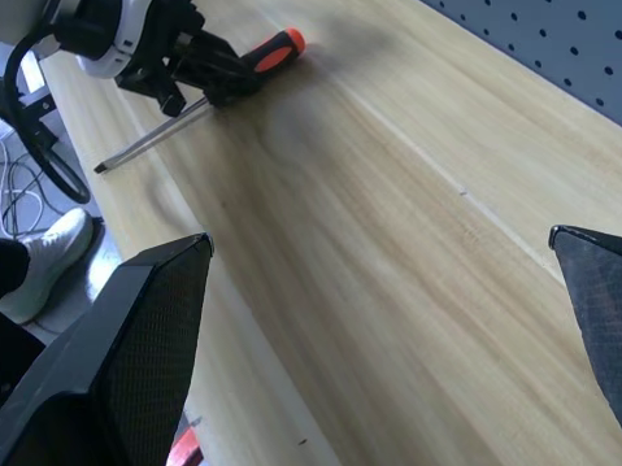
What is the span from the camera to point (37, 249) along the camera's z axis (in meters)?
1.181

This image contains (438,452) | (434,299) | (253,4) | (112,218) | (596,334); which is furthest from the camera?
(253,4)

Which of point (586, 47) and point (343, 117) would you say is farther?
point (343, 117)

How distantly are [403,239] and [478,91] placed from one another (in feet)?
0.410

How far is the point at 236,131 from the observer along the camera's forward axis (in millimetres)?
380

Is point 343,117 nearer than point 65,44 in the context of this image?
No

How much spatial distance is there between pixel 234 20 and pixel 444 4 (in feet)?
0.619

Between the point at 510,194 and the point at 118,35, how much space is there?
0.802 ft

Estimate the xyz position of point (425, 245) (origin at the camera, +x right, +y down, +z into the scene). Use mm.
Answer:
(65, 7, 292)

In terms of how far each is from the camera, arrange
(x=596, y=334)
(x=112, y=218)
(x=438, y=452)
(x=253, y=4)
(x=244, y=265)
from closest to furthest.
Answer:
(x=596, y=334)
(x=438, y=452)
(x=244, y=265)
(x=112, y=218)
(x=253, y=4)

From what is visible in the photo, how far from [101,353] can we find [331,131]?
0.305 m

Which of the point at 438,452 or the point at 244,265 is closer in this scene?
the point at 438,452

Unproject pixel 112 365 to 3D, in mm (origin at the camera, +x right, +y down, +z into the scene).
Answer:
(-25, 17, 67)

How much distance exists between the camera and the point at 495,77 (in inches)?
13.61

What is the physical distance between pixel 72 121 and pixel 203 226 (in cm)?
19.0

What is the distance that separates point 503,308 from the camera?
0.263 m

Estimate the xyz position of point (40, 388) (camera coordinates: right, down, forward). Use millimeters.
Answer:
(-32, 19, 64)

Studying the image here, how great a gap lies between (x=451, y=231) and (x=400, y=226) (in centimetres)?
2.9

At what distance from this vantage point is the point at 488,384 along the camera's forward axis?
0.246m

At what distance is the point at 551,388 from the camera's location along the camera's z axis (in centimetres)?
23.8

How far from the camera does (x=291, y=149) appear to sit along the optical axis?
35.6 cm

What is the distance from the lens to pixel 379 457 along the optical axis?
243 millimetres

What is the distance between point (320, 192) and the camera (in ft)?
1.084
